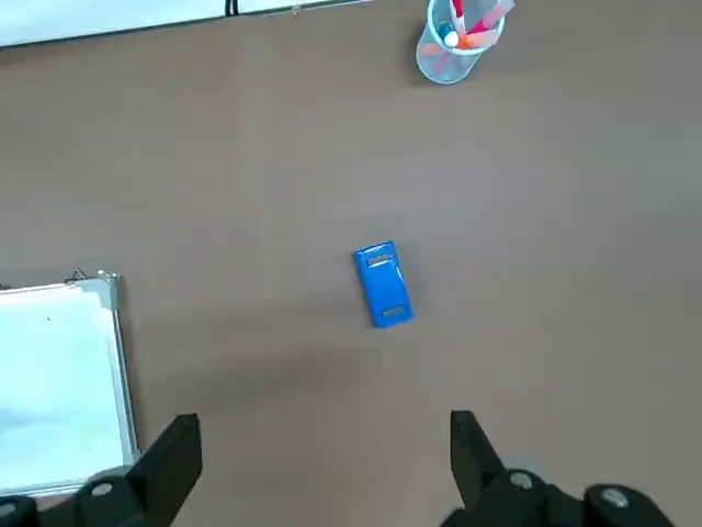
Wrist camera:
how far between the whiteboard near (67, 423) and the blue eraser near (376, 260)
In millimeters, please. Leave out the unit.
488
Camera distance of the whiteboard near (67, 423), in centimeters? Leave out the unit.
59
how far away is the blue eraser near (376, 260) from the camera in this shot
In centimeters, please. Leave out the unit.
56
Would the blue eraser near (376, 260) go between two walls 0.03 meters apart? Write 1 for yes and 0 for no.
0
